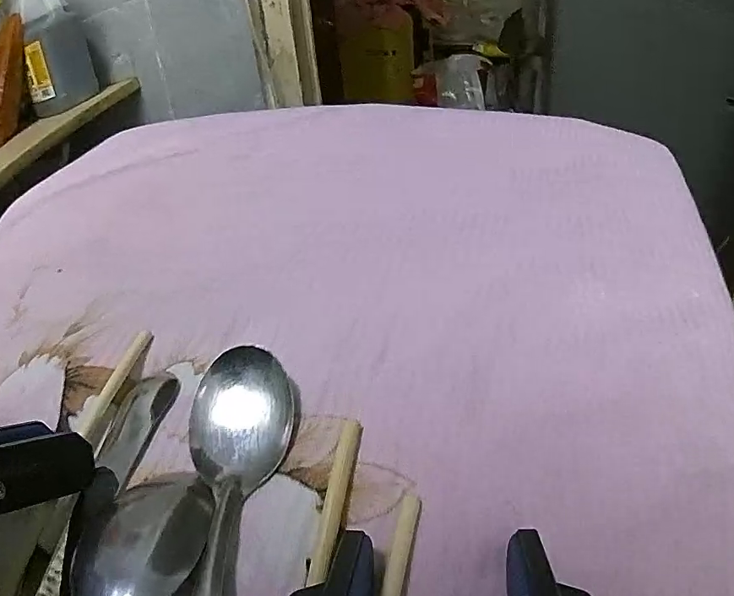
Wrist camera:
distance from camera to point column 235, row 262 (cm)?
About 21.7 centimeters.
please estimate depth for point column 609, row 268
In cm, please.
About 19.1 centimeters.
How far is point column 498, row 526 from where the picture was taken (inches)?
About 4.5 inches.
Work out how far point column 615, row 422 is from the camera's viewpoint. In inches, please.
About 5.3 inches.
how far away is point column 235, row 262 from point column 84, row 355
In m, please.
About 0.074 meters.
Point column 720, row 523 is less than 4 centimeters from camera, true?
No.
